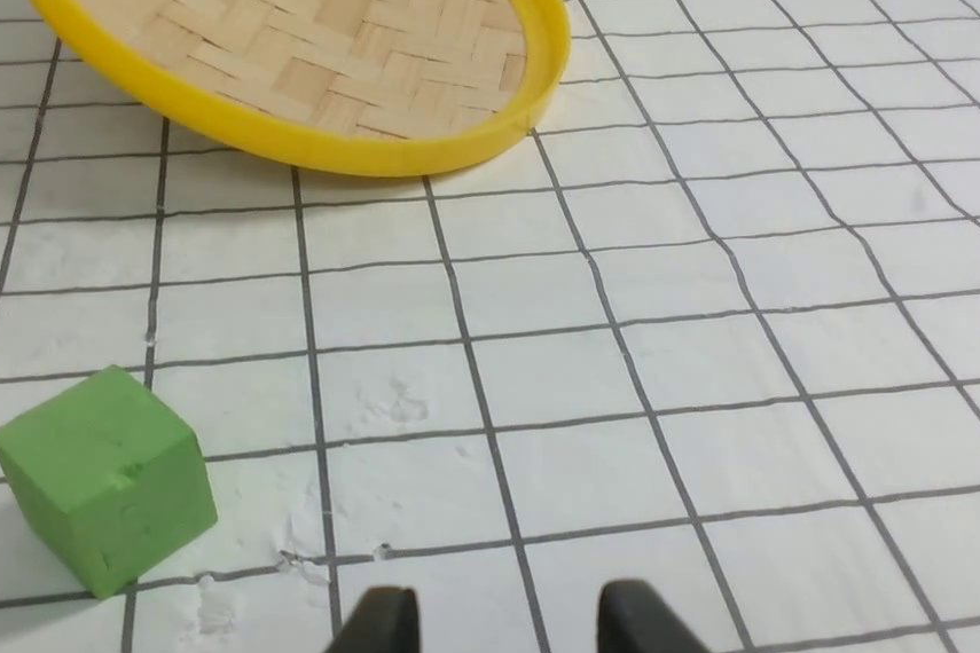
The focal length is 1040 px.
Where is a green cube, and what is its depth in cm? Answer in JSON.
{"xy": [100, 457], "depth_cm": 23.6}
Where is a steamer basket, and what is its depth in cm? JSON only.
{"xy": [365, 68], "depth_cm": 41.2}
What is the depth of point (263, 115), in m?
0.34
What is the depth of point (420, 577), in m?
0.26
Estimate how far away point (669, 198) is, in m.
0.38
